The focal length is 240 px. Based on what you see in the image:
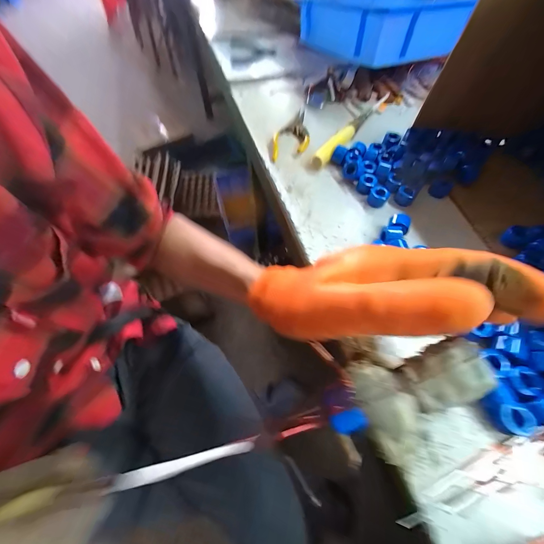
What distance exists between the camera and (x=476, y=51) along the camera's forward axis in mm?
371

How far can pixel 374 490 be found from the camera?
2.261ft

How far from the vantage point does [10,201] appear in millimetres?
180

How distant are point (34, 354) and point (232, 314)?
803 millimetres

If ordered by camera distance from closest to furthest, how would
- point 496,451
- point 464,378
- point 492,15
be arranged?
point 464,378 < point 496,451 < point 492,15

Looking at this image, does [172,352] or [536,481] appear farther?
[172,352]

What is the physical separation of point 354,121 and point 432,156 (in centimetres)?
14.5

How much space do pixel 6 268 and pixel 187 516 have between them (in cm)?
36.2

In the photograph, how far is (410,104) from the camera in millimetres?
522

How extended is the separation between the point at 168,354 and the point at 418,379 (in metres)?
0.33

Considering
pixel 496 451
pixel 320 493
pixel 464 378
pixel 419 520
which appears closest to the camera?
pixel 464 378

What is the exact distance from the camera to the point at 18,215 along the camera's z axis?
186 millimetres

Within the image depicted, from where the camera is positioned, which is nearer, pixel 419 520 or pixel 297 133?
pixel 419 520

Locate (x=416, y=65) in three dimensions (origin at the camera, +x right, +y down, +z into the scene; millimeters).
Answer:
(301, -431, 509)

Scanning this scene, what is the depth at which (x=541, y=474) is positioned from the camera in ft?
0.70

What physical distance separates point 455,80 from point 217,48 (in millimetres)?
585

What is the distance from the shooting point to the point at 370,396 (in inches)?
6.39

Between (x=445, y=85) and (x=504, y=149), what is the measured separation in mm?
159

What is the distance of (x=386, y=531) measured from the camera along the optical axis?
0.62 m

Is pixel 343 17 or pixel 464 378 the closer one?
pixel 464 378

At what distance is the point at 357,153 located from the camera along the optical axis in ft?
1.30

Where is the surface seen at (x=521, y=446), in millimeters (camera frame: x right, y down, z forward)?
(225, 157, 220)

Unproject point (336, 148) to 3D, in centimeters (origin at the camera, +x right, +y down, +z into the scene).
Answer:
(10.5, -20.1, 39.8)
